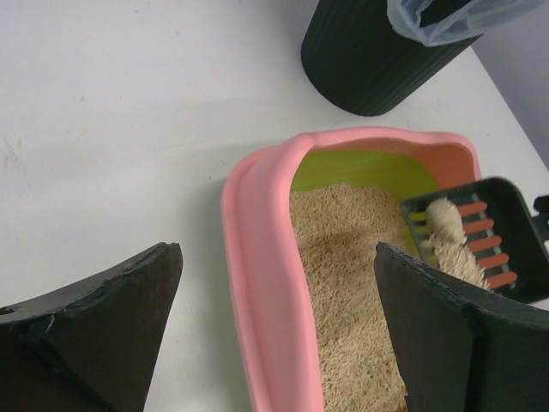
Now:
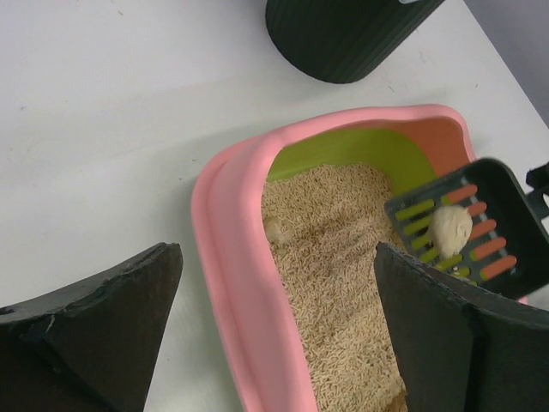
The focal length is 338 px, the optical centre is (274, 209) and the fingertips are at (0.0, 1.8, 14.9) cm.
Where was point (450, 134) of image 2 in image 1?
[461, 160]
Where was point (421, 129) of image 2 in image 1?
[434, 156]
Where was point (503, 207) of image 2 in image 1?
[510, 225]
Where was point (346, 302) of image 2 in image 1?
[352, 310]
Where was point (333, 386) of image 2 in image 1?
[333, 387]
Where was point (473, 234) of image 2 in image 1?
[478, 247]
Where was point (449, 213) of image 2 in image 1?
[455, 222]
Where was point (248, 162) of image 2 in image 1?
[280, 155]
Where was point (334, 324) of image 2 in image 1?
[339, 330]
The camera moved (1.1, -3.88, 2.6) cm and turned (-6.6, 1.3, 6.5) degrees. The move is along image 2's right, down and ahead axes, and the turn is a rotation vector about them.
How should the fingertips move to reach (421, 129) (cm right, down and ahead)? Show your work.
Match in image 1: (434, 156)
Lens distortion: small
Corrected for the turn = (434, 156) rotated by (6.6, -1.3, -6.5) degrees = (420, 98)
Parallax in y = 98 - 129 = -31 px
Pixels from centre = 98 - 209 = -111 px
Depth = (focal length · move down - pixels from centre · move ahead) / parallax = (338 · (-3.88) - (-111) · 2.6) / (-31) = (-1311.44 - (-288.6)) / (-31) = -1022.84 / (-31) = 33.0 cm
Right of the camera = (x - centre x) · depth / focal length = (421 - 274) · 33.0 / 338 = 14.4 cm
Down from the camera = (y - centre y) · depth / focal length = (129 - 209) · 33.0 / 338 = -7.8 cm
Offset = (right, down, depth) - fingertips = (14.4, -7.8, 33.0) - (0.0, 1.8, 14.9) = (14.4, -9.6, 18.1) cm
If I closed now, would that point be between the fingertips? no
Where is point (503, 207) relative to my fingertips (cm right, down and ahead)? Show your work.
Match in image 1: (510, 225)
Lens distortion: small
Corrected for the turn = (510, 225) rotated by (6.6, -1.3, -6.5) degrees = (498, 160)
Parallax in y = 160 - 207 = -47 px
Pixels from centre = 160 - 209 = -49 px
Depth = (focal length · move down - pixels from centre · move ahead) / parallax = (338 · (-3.88) - (-49) · 2.6) / (-47) = (-1311.44 - (-127.4)) / (-47) = -1184.04 / (-47) = 25.2 cm
Right of the camera ≈ 17.4 cm
Down from the camera ≈ -0.2 cm
Offset = (right, down, depth) - fingertips = (17.4, -0.2, 25.2) - (0.0, 1.8, 14.9) = (17.4, -2.0, 10.3) cm
If I closed now, would that point be between the fingertips? no
